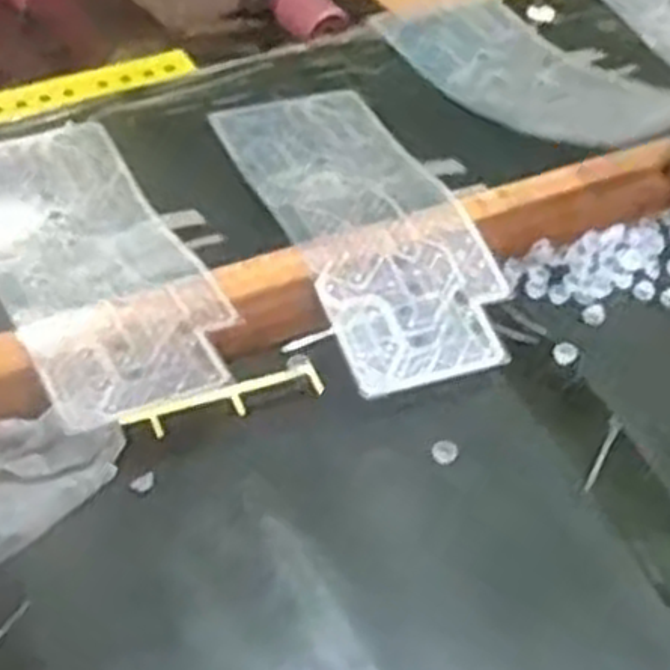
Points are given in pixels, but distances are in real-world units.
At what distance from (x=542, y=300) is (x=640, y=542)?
18.0cm

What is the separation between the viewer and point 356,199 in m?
0.730

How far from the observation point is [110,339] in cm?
62.0

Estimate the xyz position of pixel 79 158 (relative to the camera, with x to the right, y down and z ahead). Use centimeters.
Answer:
(-17.7, -12.1, 77.2)

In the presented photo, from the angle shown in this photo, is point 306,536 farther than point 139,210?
No

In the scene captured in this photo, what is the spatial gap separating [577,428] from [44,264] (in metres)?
0.339

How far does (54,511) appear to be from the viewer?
575 mm

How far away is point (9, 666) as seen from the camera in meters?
0.528

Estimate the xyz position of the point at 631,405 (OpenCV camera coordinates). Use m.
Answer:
(0.177, 0.042, 0.664)

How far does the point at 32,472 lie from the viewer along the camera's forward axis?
587 mm

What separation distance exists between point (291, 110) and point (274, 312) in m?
0.228

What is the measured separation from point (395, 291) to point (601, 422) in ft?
0.473

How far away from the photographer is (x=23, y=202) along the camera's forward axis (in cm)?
73.7

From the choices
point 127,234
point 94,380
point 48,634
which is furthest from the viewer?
point 127,234

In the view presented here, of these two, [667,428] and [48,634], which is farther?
[667,428]

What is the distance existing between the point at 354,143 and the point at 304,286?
17.2cm

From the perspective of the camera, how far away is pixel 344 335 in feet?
2.143

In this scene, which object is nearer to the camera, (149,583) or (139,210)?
(149,583)

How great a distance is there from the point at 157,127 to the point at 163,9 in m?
0.192

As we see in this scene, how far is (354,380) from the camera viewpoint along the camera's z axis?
633 mm

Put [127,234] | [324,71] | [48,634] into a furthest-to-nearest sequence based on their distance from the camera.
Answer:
[324,71], [127,234], [48,634]

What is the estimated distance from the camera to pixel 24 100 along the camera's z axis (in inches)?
32.92

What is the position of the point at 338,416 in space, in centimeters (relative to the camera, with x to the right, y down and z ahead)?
(0.2, 4.6, 63.0)
